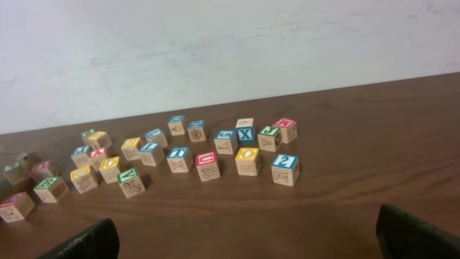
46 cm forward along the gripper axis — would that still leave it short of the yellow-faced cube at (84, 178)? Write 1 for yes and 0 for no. 0
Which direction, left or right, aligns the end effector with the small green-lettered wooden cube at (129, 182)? left
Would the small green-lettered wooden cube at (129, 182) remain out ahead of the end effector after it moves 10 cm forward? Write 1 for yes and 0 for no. 1
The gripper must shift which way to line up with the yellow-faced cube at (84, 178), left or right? left
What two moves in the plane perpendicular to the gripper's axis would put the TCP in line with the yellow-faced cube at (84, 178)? 25.1 cm left, 15.5 cm down
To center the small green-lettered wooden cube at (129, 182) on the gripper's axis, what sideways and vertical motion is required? 16.3 cm left, 14.1 cm down
